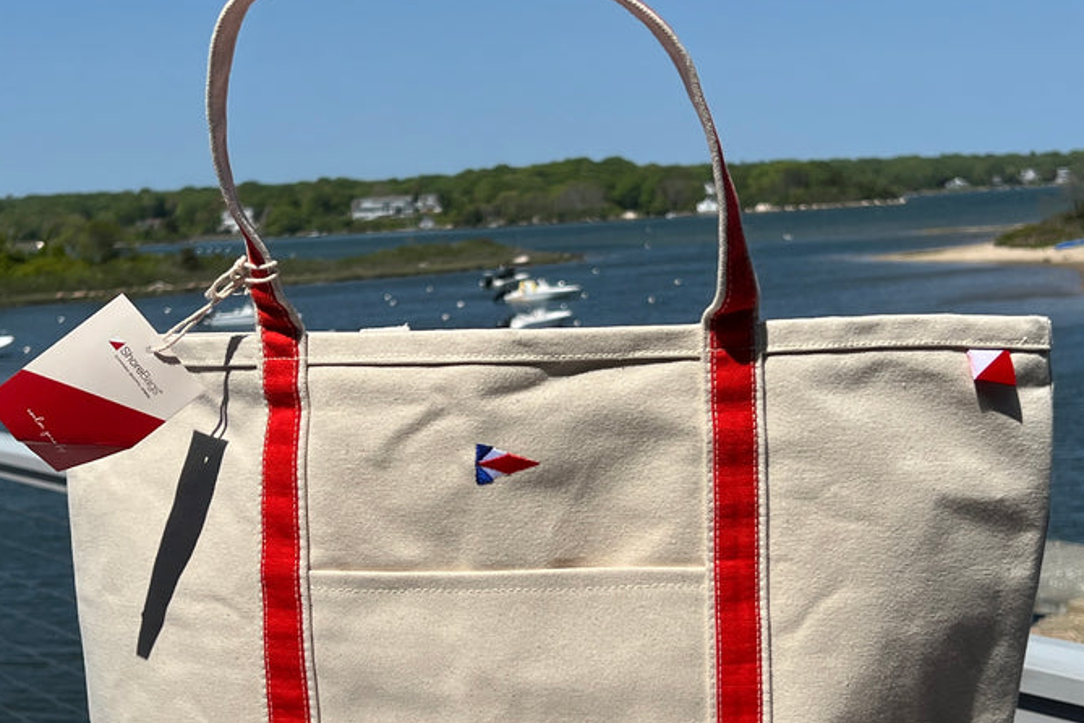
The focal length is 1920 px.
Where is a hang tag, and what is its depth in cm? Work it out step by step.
Position in the image: (93, 391)
Opposite edges: (4, 428), (175, 360)
Size in pixels = √((175 − 4)² + (428 − 360)²) = 184 px
Actual size ≈ 8.2 cm
Distance from the camera = focal length × actual size ÷ size in pixels = 1920 × 8.2 ÷ 184 = 85.6 cm
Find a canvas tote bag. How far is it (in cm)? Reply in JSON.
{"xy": [556, 658], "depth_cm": 84.4}
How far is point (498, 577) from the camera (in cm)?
84.4
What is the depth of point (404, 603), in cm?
85.5
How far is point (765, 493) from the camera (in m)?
0.830
